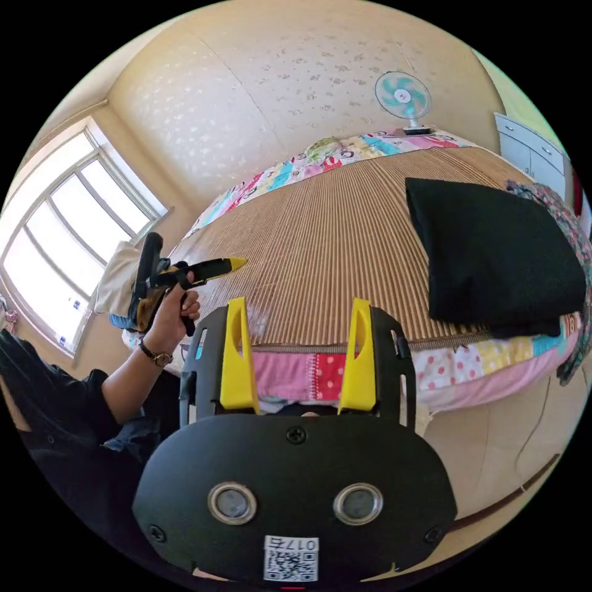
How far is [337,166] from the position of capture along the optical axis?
65.0cm

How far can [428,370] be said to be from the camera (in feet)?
0.50

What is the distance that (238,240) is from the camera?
0.56m

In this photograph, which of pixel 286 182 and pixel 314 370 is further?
pixel 286 182

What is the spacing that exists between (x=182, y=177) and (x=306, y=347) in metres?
2.08

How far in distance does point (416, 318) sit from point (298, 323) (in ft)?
0.54

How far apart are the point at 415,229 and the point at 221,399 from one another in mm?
365

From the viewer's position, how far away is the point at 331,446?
1.59 inches

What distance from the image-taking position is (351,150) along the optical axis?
72.0 centimetres

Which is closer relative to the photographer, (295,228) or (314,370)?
(314,370)

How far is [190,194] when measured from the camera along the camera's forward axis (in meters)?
1.45

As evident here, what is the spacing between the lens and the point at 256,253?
44.8cm

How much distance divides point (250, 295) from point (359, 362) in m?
0.31

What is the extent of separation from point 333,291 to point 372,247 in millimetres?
113

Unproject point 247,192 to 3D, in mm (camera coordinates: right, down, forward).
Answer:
(-329, -730, 995)

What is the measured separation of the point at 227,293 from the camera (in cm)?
39.9

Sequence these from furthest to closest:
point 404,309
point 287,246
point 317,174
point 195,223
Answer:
point 195,223
point 317,174
point 287,246
point 404,309

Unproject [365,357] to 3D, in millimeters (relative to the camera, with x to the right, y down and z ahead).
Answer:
(32, 26, 75)

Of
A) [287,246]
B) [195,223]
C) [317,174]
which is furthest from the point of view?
[195,223]

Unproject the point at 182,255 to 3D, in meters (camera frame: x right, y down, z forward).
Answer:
(-0.662, -0.265, 0.852)

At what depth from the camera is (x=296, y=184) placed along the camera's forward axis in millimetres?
679

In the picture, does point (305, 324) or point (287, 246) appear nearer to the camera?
point (305, 324)

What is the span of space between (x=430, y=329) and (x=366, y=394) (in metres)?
0.17
